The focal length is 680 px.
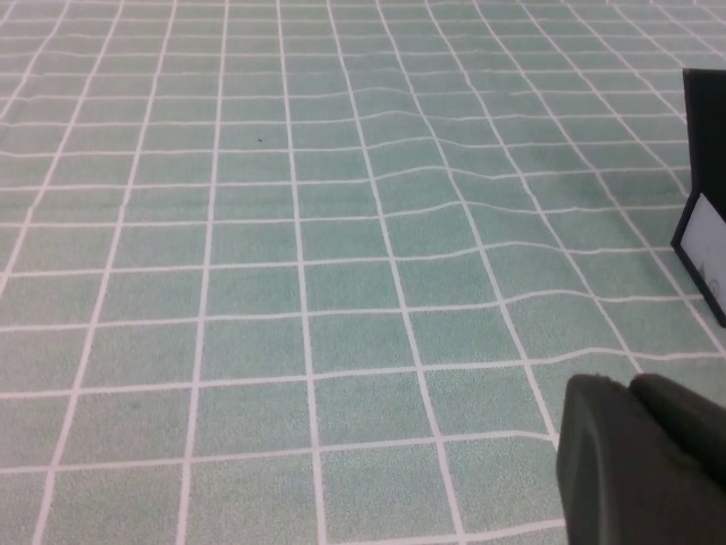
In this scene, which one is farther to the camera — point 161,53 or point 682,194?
point 161,53

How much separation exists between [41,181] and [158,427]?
0.686ft

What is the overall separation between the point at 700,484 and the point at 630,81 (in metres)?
0.506

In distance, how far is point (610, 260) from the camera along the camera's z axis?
365mm

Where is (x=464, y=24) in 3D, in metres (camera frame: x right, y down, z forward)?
(0.093, -0.226, 0.605)

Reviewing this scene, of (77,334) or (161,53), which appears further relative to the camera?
(161,53)

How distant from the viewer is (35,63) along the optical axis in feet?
1.760

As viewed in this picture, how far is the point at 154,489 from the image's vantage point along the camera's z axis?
0.845 feet

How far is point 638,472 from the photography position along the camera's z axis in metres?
0.082

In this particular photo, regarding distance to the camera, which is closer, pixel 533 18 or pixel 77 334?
pixel 77 334

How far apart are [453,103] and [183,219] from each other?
0.220m

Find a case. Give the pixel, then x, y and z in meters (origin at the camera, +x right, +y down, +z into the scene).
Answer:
(710, 182), at (0.172, -0.049, 0.339)

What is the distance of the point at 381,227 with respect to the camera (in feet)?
1.256

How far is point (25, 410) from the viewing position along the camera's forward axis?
0.931 ft

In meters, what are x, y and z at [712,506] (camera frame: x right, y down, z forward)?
(0.039, 0.025, 0.075)

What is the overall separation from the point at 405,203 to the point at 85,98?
25.6cm

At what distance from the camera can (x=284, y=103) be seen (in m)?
0.493

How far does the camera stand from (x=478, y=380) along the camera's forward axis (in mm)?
300
